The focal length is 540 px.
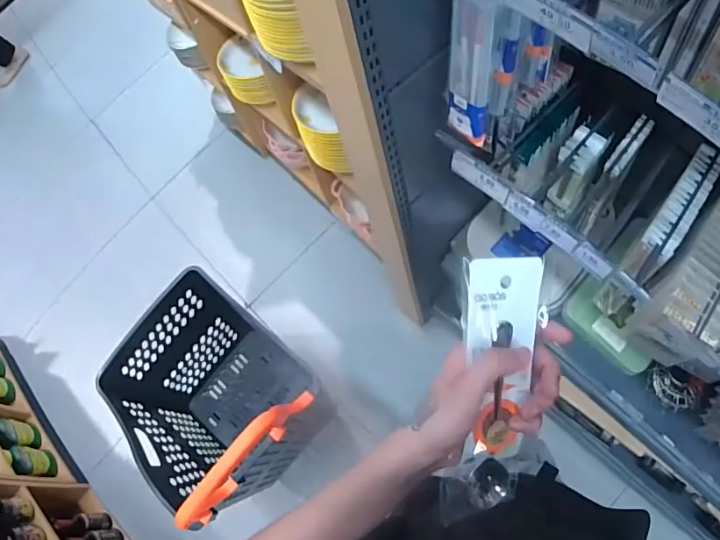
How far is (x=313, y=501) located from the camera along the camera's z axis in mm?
398

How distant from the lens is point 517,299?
379 mm

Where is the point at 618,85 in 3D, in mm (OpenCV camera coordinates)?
(418, -306, 779)

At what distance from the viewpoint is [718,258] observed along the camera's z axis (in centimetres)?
70.7

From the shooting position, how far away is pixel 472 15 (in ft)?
1.782

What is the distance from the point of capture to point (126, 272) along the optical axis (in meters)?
1.864

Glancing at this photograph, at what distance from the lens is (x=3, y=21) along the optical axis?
253.7 cm

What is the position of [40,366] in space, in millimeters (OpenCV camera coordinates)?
(-1241, 365, 1804)

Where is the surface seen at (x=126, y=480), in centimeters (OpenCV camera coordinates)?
(-81.1, 71.1, 163.2)

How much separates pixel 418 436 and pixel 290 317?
1309 millimetres

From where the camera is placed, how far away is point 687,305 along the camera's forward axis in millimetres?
711

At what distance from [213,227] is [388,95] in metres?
1.304

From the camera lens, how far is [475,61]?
59.3 centimetres

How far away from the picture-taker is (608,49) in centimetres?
39.5
